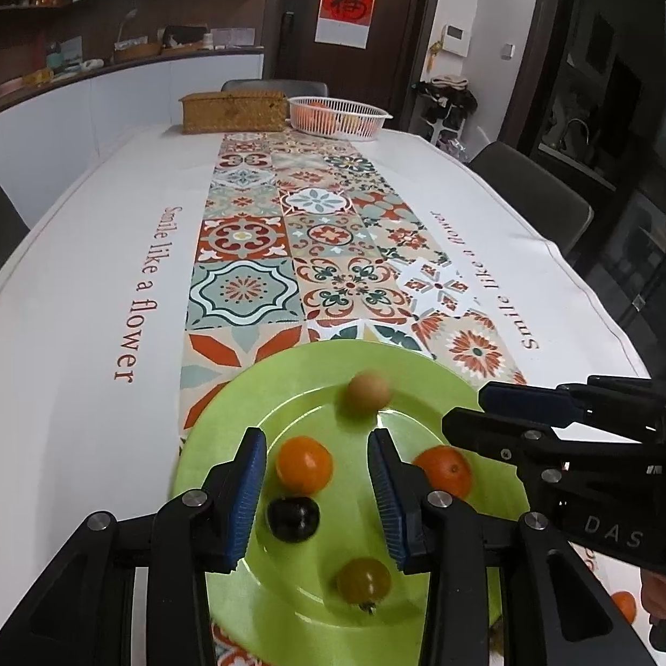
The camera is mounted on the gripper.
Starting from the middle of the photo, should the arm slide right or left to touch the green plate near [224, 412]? left
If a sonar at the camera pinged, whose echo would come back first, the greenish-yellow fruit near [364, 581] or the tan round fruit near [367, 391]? the greenish-yellow fruit
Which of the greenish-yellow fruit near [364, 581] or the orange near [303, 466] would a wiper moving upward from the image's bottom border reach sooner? the greenish-yellow fruit
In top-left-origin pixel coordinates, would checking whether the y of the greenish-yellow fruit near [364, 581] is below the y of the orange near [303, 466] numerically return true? no
